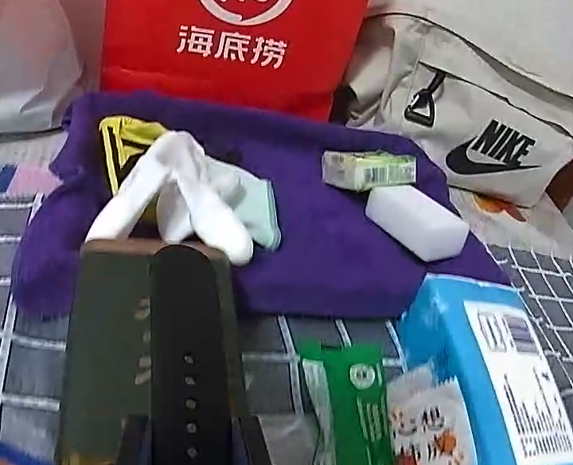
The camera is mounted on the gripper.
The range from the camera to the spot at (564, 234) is 0.601 m.
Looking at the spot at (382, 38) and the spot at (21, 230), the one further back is the spot at (382, 38).
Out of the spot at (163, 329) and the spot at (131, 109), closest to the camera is the spot at (163, 329).
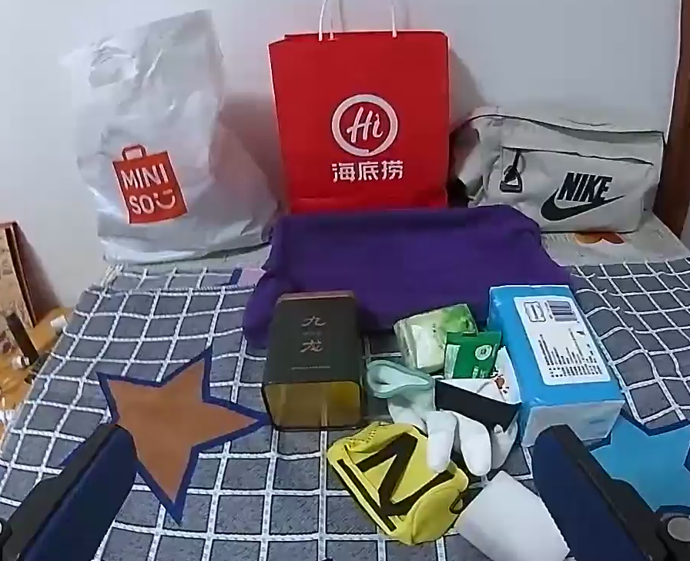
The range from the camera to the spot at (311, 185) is 0.641 m.
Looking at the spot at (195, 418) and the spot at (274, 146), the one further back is the spot at (274, 146).
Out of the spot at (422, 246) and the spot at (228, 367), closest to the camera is the spot at (228, 367).
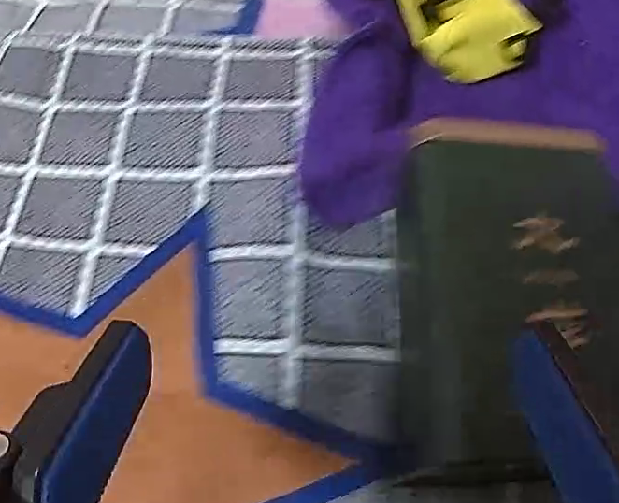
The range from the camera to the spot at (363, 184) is 0.224 m.
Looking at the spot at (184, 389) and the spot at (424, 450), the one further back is the spot at (184, 389).
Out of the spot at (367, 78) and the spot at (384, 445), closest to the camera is the spot at (384, 445).
